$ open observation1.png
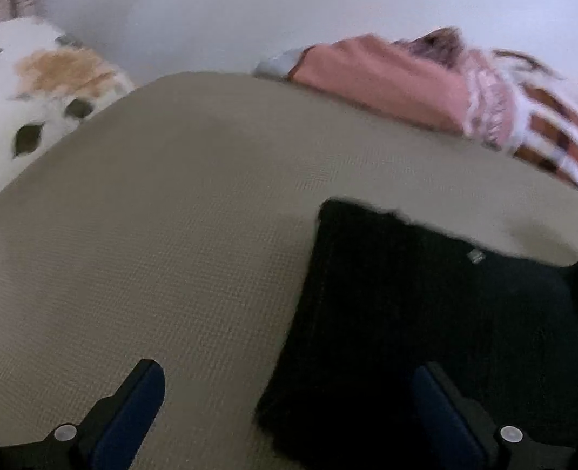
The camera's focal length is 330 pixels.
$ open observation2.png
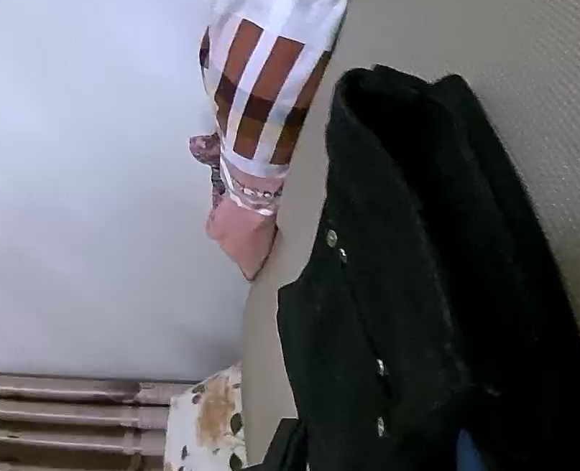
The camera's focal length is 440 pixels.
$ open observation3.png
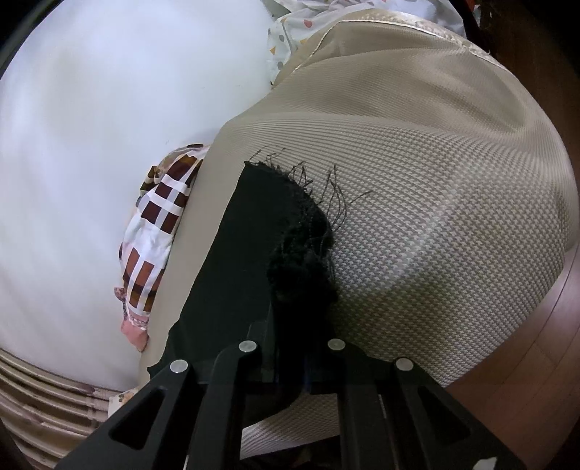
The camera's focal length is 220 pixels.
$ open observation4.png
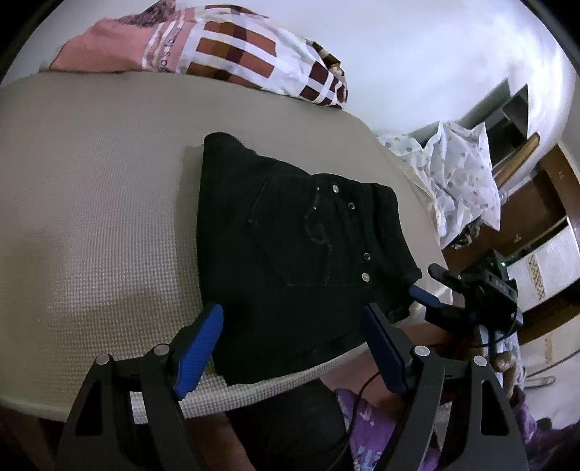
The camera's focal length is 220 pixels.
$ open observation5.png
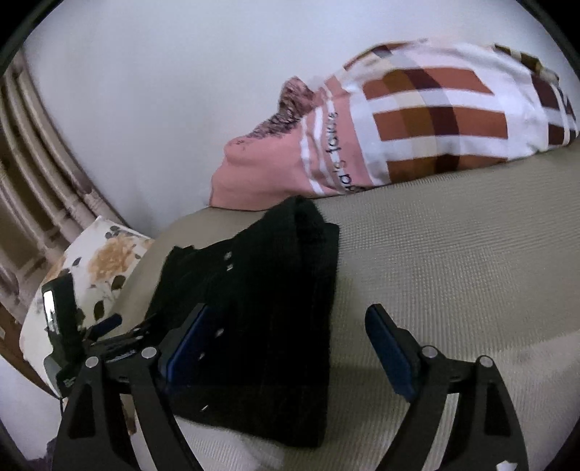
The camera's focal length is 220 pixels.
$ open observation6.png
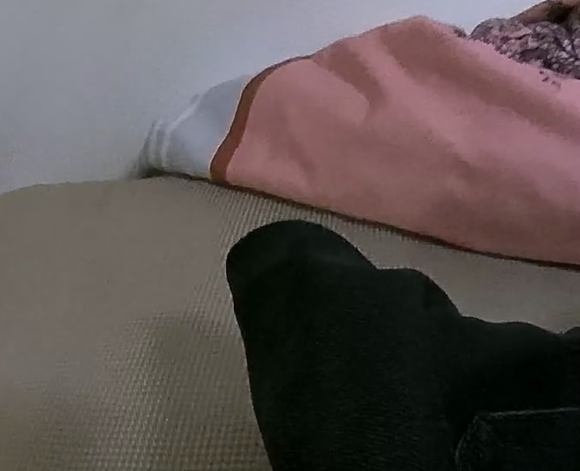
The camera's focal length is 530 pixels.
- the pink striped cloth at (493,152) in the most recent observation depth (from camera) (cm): 25.3
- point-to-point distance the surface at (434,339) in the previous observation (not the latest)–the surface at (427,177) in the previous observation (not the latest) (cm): 18.2
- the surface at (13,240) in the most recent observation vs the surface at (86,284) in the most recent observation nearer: surface at (86,284) in the most recent observation
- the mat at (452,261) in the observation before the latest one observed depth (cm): 14.5
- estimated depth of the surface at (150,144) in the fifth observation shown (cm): 60.0
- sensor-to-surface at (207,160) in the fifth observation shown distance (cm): 62.3
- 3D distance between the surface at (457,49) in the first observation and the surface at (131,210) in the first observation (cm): 55.7
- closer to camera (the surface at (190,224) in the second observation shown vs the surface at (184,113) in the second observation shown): surface at (184,113) in the second observation shown
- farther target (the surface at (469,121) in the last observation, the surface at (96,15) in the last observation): surface at (96,15) in the last observation
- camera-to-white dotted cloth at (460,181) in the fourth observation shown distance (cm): 82.6
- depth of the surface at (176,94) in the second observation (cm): 73.3
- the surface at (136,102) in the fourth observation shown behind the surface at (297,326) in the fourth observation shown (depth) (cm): 4.8
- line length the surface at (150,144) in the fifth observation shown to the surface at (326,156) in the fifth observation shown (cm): 67.4
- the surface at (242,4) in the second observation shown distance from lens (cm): 50.9
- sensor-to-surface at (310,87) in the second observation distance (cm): 51.7
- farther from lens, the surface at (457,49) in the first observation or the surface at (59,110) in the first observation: surface at (457,49) in the first observation
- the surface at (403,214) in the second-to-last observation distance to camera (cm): 20.0
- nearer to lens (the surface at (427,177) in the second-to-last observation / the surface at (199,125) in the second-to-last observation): surface at (427,177) in the second-to-last observation
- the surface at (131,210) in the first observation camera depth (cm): 25.9
